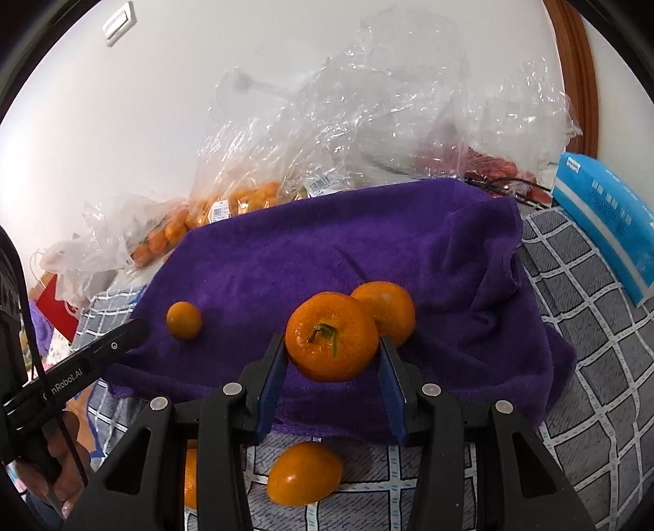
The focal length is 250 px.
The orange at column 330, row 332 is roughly 3.9 cm across.
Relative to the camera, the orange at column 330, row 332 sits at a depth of 10.2 cm.
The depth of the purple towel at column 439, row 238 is 19.2 cm.
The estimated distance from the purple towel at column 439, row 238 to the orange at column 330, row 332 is 13.7 cm.
